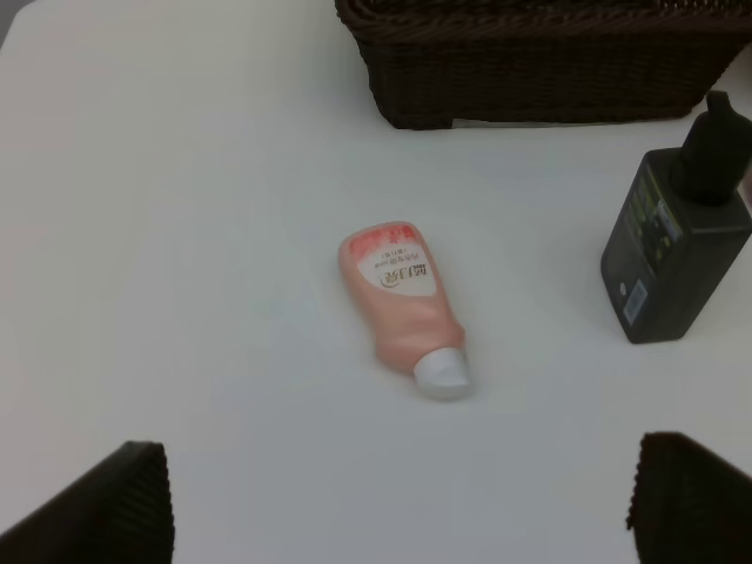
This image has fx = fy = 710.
Operator: does the white label at pixel (397, 269) fall within 20 inches of gripper tips
(yes/no)
Robot: Yes
Operator: Quick one: is the dark green rectangular pump bottle at pixel (683, 228) leftward of the tool tip? (yes/no)
Robot: No
Operator: Need to know: does aligning with the white cap at pixel (442, 378) require a leftward move of the jaws? (yes/no)
Robot: No
Operator: Would a 20 inches advance of the TCP along its approach vector fall short of the white cap at pixel (442, 378)? (yes/no)
Robot: No
